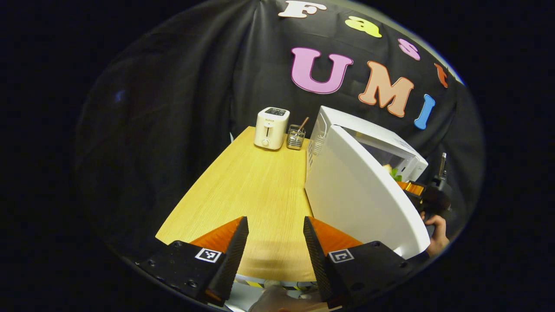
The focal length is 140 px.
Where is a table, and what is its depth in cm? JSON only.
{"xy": [243, 186], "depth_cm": 40.0}
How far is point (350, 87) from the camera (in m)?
0.572
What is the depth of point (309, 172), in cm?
41.6
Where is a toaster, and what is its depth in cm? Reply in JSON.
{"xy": [271, 128], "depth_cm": 54.7}
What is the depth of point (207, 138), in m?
0.706
